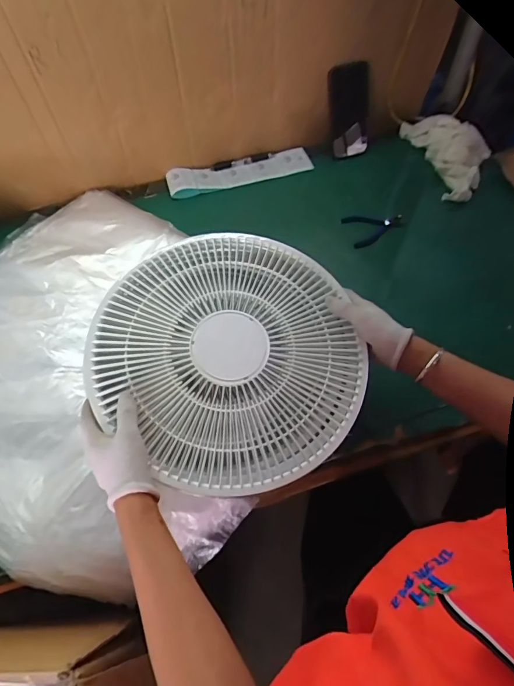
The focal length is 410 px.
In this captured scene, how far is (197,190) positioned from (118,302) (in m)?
0.419

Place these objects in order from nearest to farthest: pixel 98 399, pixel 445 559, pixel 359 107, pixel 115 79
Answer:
pixel 445 559 → pixel 98 399 → pixel 115 79 → pixel 359 107

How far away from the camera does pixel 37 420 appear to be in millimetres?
598

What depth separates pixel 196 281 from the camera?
55.2cm

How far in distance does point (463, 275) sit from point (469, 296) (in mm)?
39

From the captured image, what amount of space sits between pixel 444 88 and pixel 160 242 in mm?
646

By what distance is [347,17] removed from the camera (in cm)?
63.4

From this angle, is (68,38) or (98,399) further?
(68,38)

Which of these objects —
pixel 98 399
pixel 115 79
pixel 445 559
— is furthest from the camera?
pixel 115 79

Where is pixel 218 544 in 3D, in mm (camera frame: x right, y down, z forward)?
(-51, 267, 542)

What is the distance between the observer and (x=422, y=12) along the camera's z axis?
657 mm

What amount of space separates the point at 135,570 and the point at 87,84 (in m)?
0.792

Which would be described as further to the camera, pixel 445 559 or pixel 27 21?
pixel 27 21

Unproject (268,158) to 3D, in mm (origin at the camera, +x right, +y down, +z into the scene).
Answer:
(27, -412, 914)

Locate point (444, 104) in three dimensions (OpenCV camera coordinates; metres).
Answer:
(0.393, -0.499, 0.854)

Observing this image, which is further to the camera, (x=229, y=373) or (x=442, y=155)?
(x=442, y=155)

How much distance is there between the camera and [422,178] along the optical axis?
80.4 centimetres

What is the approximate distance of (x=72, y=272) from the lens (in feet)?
2.367

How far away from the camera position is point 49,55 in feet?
2.191

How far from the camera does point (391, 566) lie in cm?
31.2

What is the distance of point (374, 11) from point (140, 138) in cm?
52.9

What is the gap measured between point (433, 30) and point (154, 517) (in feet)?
2.968

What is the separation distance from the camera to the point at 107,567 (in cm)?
51.7
